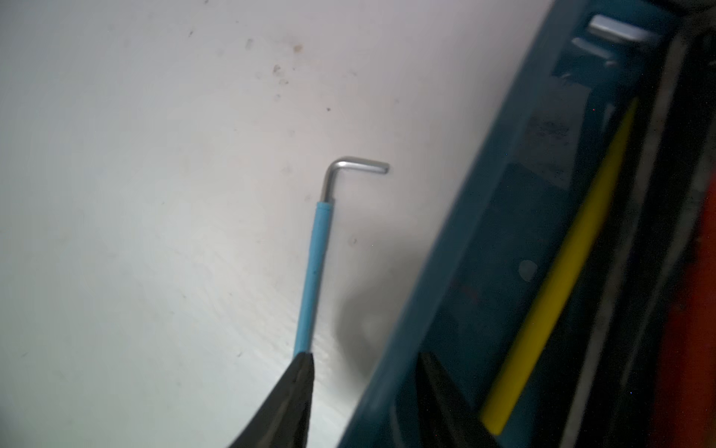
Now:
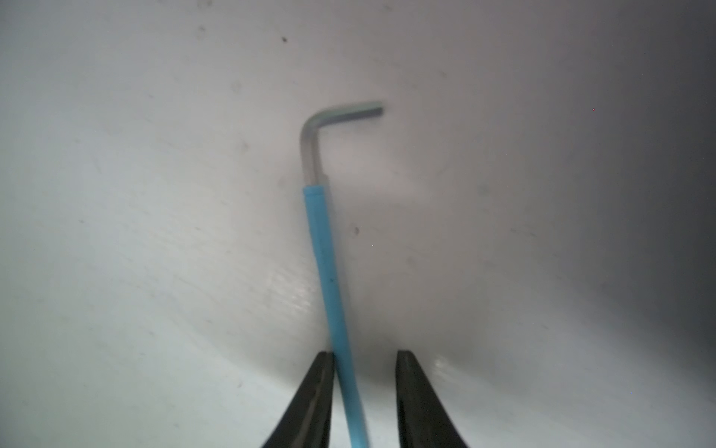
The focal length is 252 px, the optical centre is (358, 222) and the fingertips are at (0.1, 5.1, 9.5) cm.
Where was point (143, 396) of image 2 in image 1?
[161, 350]
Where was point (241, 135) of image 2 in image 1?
[287, 163]
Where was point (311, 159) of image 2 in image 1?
[326, 185]
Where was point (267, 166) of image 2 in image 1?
[299, 185]
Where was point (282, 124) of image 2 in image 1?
[317, 161]
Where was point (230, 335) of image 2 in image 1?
[243, 308]
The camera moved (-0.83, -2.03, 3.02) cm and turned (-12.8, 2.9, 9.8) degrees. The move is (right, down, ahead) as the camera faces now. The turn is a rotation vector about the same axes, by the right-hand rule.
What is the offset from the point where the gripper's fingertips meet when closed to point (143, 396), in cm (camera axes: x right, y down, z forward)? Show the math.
Match in image 1: (161, 350)
Lens distortion: small
Corrected for the turn = (161, 350) rotated by (12.8, -2.9, -9.8) degrees = (179, 319)
Disparity in y = 319 − 396 = -77 px
Pixels from centre = 319 − 222 = 97 px
Depth = (focal length × move down − pixels from centre × move ahead) / disparity = (252 × (-2.03) − 97 × 3.02) / (-77) = (-511.56 − 292.94) / (-77) = -804.5 / (-77) = 10.4 cm
Right of the camera ≈ -8.9 cm
Down from the camera ≈ 6.7 cm
From the fingertips = (right, down, depth) − fingertips = (-8.9, 6.7, 10.4) − (0.1, 5.1, 9.5) = (-9.0, 1.6, 0.9) cm
Would closing now pinch that exact spot? no
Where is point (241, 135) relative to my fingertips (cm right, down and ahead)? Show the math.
Match in image 1: (287, 163)
Lens distortion: small
Corrected for the turn = (287, 163) rotated by (12.8, -2.9, -9.8) degrees = (252, 114)
Disparity in y = 114 − 135 = -21 px
Pixels from centre = 114 − 222 = -108 px
Depth = (focal length × move down − pixels from centre × move ahead) / disparity = (252 × (-2.03) − (-108) × 3.02) / (-21) = (-511.56 − (-326.16)) / (-21) = -185.4 / (-21) = 8.8 cm
Right of the camera ≈ -4.1 cm
Down from the camera ≈ -2.9 cm
From the fingertips = (right, down, depth) − fingertips = (-4.1, -2.9, 8.8) − (0.1, 5.1, 9.5) = (-4.2, -8.0, -0.7) cm
Would closing now pinch that exact spot? no
